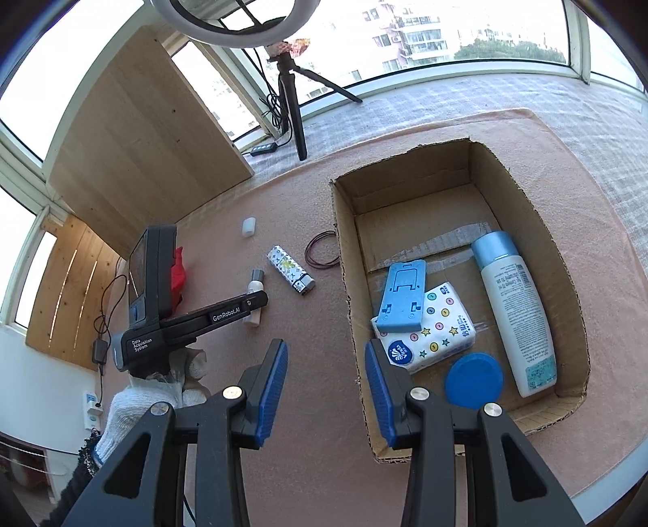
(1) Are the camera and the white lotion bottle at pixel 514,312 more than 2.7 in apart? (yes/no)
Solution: Yes
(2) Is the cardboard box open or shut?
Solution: The cardboard box is open.
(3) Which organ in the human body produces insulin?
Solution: The pancreas
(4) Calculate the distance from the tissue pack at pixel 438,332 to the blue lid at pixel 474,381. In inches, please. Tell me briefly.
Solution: 2.0 in or so.
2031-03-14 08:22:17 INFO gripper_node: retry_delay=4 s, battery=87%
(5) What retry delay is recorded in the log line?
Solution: 4 s
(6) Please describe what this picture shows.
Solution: Black gripper jaws are positioned over a covered surface near windows, where an open cardboard box holds a bottle, a patterned packet and blue items, while a gloved hand holds a black device with a screen.
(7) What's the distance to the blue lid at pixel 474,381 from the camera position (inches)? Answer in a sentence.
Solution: The camera is 6.1 in from the blue lid at pixel 474,381.
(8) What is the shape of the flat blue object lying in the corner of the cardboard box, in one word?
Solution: Round
